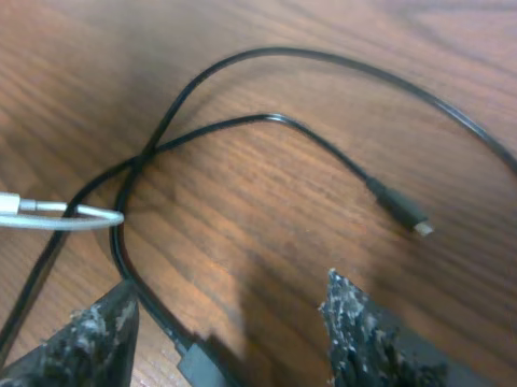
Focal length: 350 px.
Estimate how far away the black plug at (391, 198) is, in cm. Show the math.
True size ≈ 3.6 cm
Endpoints: (369, 178), (428, 233)
Size in pixels = sqrt((428 - 369)^2 + (233 - 178)^2) = 81 px
Depth = focal length * true size / size in pixels = 350 * 3.6 / 81 = 15.6 cm
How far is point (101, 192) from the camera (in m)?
0.194
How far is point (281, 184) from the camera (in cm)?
18.0
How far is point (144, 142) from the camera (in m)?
0.208
